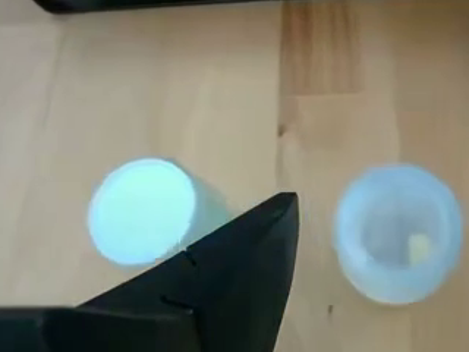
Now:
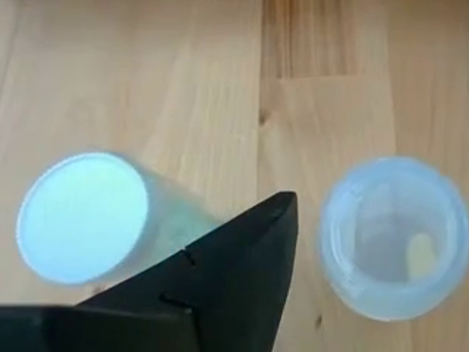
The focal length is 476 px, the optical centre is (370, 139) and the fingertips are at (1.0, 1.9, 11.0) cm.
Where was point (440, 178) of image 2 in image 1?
[438, 183]
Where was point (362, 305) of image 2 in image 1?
[371, 291]
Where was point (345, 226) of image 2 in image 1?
[355, 224]
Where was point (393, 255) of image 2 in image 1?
[397, 249]
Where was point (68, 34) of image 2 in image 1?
[108, 54]
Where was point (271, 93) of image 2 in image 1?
[289, 108]
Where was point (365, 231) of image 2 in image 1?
[373, 228]
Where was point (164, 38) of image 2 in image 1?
[194, 59]
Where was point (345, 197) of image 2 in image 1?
[355, 198]
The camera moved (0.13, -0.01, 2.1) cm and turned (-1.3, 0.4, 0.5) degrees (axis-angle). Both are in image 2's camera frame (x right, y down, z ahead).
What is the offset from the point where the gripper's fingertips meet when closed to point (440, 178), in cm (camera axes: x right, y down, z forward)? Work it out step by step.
Match in image 1: (438, 183)
Lens distortion: small
Without the rotation = (438, 183) rotated by (1.3, -0.4, -0.5) degrees = (435, 172)
Shift in y = 172 - 178 = -6 px, too small to triangulate
Estimated depth ≈ 9.7 cm
Right of the camera = (x - centre x) · depth / focal length = (440 - 370) · 9.7 / 476 = 1.4 cm
Down from the camera = (y - centre y) · depth / focal length = (178 - 139) · 9.7 / 476 = 0.8 cm
Offset = (right, down, depth) - fingertips = (1.4, 0.8, 9.7) - (1.0, 1.9, 11.0) = (0.4, -1.1, -1.3) cm
Between the fingers? maybe
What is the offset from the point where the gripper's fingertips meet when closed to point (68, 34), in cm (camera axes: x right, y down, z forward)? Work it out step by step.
Match in image 1: (108, 54)
Lens distortion: small
Without the rotation = (108, 54) rotated by (1.3, -0.4, -0.5) degrees = (102, 45)
Shift in x = 102 - 68 = 34 px
Pixels from centre = 102 - 370 = -268 px
Depth = (focal length · move right - pixels from centre · move ahead) / shift = (476 · 0.13 - (-268) · 2.1) / 34 = (61.88 - (-562.8)) / 34 = 624.68 / 34 = 18.4 cm
Right of the camera = (x - centre x) · depth / focal length = (68 - 370) · 18.4 / 476 = -11.7 cm
Down from the camera = (y - centre y) · depth / focal length = (34 - 139) · 18.4 / 476 = -4.1 cm
Offset = (right, down, depth) - fingertips = (-11.7, -4.1, 18.4) - (1.0, 1.9, 11.0) = (-12.7, -6.0, 7.4) cm
Between the fingers? no
